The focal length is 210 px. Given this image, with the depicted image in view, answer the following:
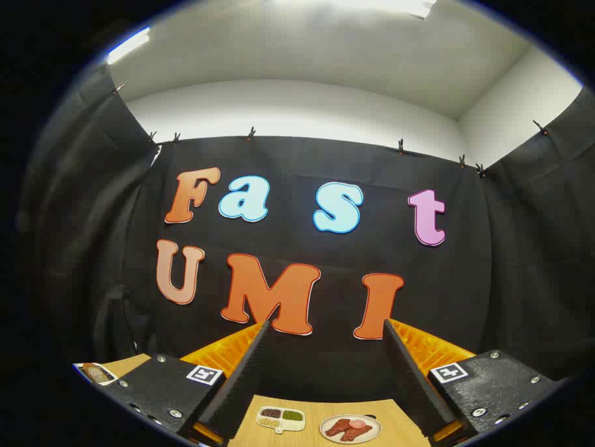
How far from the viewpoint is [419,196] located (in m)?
0.809

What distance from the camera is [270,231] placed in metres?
0.822

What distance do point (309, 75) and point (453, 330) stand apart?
3.425m

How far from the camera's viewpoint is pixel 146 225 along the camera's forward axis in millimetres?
984

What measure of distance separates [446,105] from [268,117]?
257.5cm

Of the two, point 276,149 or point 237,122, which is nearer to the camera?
point 276,149

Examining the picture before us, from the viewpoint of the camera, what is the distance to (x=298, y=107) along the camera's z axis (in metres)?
2.288

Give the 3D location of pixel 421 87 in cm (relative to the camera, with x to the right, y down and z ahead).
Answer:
(158.6, -223.2, 202.5)

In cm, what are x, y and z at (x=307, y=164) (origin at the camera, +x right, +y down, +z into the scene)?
(4.1, -30.3, 93.7)

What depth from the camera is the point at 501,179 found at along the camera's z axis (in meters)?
0.732

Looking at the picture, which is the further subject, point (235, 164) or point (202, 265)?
point (235, 164)

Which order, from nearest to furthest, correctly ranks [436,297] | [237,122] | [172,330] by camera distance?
[436,297]
[172,330]
[237,122]

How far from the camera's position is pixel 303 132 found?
2175 millimetres

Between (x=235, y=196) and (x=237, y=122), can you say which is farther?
(x=237, y=122)

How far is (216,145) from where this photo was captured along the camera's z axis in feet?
3.666

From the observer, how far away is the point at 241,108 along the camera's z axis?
231.0 cm

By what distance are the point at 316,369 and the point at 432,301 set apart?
0.531m

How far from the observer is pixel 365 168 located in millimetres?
903

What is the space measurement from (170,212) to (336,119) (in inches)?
83.43

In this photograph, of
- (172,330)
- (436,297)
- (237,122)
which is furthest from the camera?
(237,122)

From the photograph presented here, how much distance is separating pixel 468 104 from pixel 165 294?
13.348ft

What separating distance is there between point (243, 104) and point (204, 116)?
53.4 cm

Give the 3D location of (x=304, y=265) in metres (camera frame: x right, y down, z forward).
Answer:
(0.023, 0.170, 0.742)
